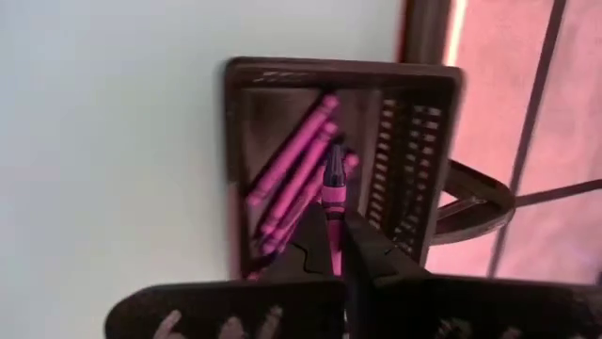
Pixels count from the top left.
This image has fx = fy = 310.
From the lens, the point at (187,153) is about 16.2 cm away.
From the viewpoint of this photo, the point at (230,143) is 15.3 cm away.
In the real scene, the point at (187,153) and the point at (230,143) are separated by 2.7 cm, point to point.
From the point at (316,138) to the point at (362,55) it is 5.5 cm.
The distance of the point at (41,121) from the point at (425,17) is about 19.6 cm.
The range from the camera to the point at (316,138) is 17.5 cm.
The distance between the camera and the point at (425,17) comes out to 16.6 cm.
Seen from the camera, the point at (195,30) lies at a depth of 14.4 cm.
